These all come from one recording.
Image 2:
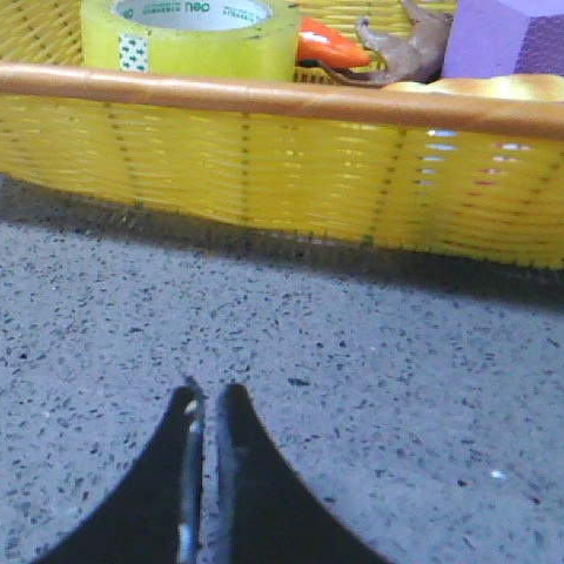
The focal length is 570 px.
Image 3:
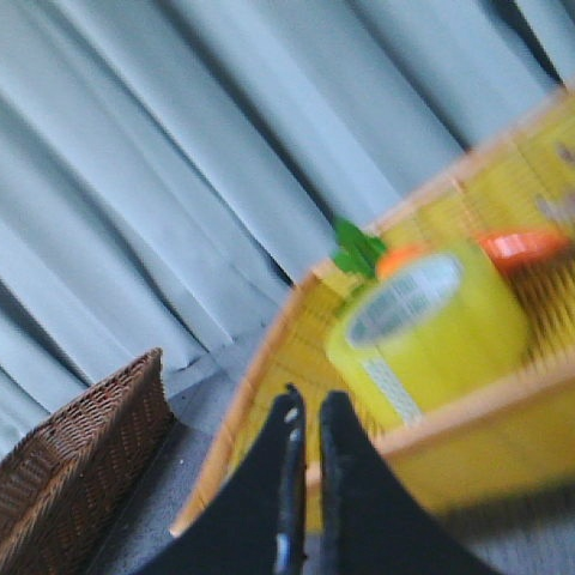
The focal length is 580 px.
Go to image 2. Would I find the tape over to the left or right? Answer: left
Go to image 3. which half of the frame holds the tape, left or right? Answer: right
